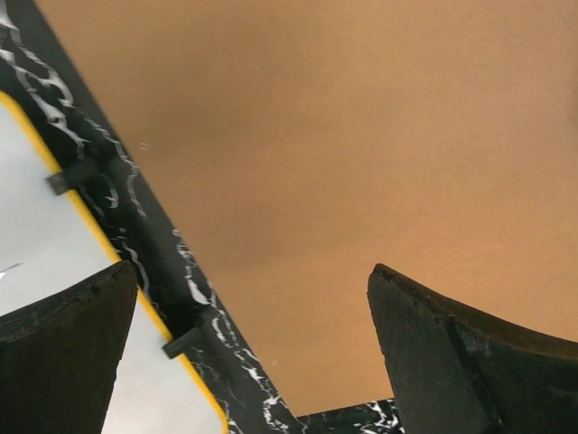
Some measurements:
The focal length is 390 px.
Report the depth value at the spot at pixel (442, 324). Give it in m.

Approx. 0.092m

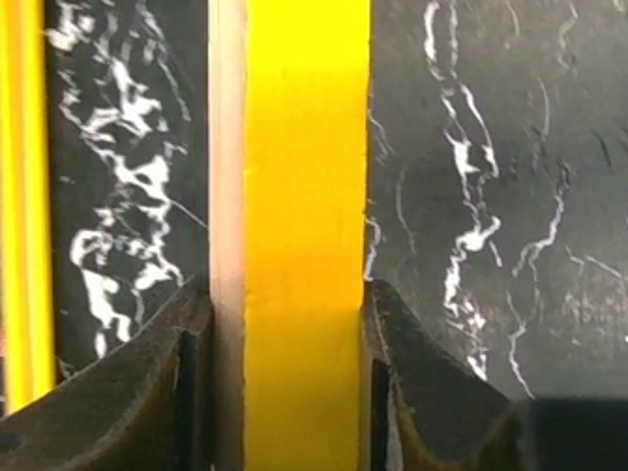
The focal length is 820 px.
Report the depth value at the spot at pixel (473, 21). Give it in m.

Approx. 0.367m

